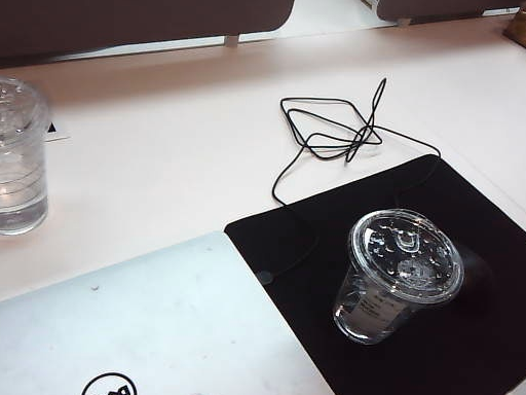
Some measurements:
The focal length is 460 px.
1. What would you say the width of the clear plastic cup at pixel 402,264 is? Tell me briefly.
11.1 centimeters
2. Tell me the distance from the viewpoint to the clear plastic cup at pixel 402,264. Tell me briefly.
About 37.4 centimeters from the camera.
